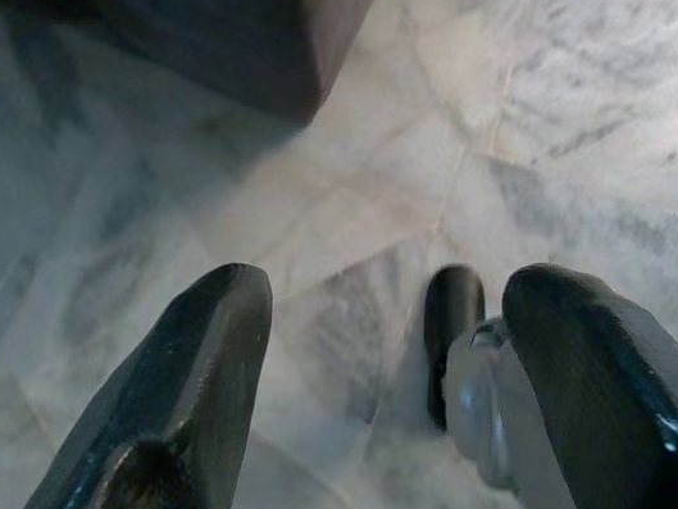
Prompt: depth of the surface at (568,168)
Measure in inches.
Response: 24.4 inches

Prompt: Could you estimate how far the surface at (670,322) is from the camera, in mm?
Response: 604 millimetres

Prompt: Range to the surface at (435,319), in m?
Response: 0.612 metres

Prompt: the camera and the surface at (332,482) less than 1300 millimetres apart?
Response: yep

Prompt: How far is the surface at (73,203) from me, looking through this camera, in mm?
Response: 708 millimetres

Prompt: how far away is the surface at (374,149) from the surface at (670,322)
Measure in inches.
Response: 16.3 inches

